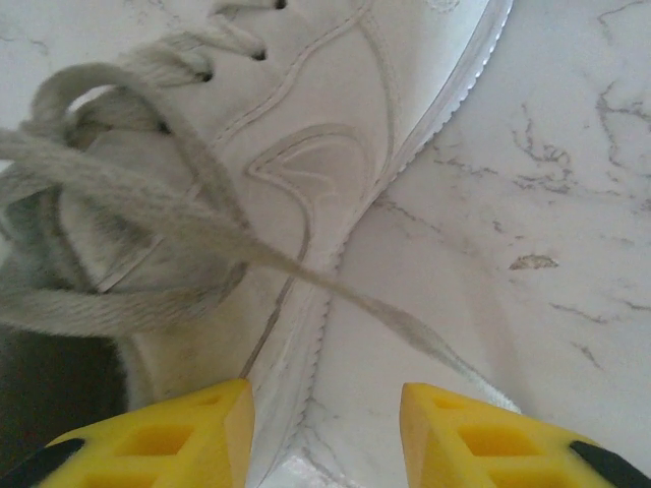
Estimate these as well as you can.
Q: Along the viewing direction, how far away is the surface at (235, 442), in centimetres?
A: 8.0 cm
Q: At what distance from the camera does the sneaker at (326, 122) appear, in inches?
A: 3.5 in
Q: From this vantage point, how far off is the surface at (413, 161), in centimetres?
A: 15.3 cm
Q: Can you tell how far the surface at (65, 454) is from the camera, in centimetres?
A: 6.1 cm
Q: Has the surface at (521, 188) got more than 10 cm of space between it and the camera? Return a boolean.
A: true
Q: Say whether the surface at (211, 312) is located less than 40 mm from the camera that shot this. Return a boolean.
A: false
